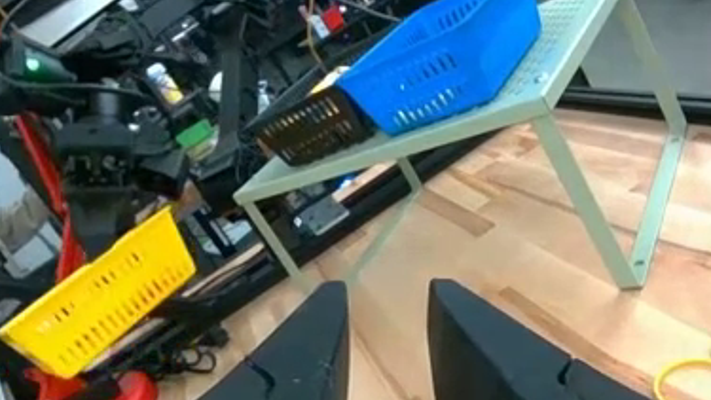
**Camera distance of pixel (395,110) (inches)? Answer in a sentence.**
Measured from the camera, pixel (395,110) is 17.4 inches away.

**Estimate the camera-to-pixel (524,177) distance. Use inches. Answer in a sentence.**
The distance from the camera to pixel (524,177) is 25.6 inches.

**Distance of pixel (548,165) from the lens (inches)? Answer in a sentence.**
The estimated depth of pixel (548,165) from the camera is 25.2 inches.

